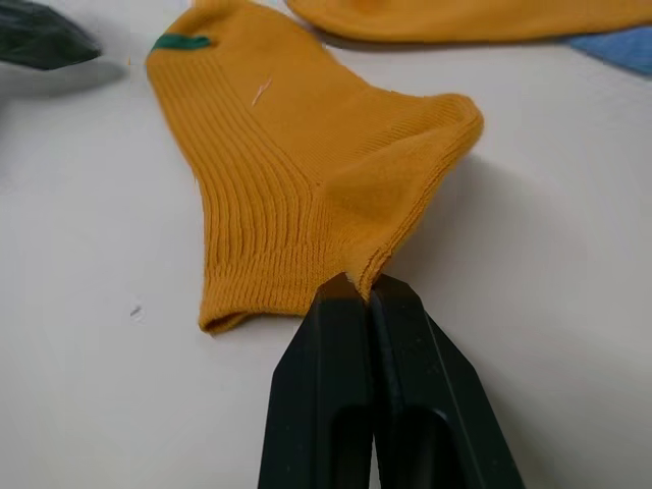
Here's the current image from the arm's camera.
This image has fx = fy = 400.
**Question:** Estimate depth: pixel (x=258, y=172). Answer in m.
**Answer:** approx. 0.140 meters

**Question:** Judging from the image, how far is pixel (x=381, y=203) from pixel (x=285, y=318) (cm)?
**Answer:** approx. 4.0 centimeters

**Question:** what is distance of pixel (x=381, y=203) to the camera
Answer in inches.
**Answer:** approx. 4.1 inches

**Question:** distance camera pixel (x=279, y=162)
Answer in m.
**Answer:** approx. 0.141 meters

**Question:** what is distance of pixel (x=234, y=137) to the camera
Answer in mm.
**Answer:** approx. 157 millimeters

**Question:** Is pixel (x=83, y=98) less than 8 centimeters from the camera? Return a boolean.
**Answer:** false

